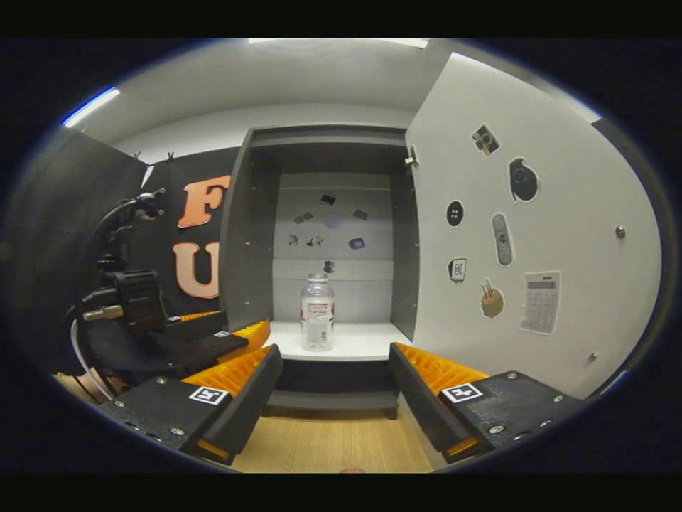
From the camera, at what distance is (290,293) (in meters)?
0.71

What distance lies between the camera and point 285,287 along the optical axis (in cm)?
71.3

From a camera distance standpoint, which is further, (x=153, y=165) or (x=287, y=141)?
(x=153, y=165)

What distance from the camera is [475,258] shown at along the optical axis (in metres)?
0.23

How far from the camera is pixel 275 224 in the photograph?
739mm

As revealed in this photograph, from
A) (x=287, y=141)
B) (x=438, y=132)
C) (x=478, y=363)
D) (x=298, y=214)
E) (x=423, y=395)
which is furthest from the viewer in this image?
(x=298, y=214)

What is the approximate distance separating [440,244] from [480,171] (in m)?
0.14

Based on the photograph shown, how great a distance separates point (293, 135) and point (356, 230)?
0.39 m

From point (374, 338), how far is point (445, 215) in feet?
1.26

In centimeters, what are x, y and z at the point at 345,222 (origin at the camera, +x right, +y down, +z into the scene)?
(1.6, -12.4, 74.0)

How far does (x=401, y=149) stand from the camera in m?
0.51

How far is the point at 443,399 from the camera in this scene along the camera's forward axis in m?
0.07

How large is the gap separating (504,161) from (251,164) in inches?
20.24

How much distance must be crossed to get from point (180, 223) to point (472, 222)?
121.5cm

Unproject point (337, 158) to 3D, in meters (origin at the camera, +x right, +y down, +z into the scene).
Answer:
(-0.009, -0.326, 0.611)

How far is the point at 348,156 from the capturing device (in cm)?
59.8

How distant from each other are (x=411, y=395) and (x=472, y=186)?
0.840 ft

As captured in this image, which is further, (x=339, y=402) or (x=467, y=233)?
(x=339, y=402)

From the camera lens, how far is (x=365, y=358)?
0.42 m

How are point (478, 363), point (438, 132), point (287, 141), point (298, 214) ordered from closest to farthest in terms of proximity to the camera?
point (478, 363)
point (438, 132)
point (287, 141)
point (298, 214)

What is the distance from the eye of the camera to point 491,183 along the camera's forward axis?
0.625 ft

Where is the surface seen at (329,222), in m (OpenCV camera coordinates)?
(-0.038, -0.124, 0.741)
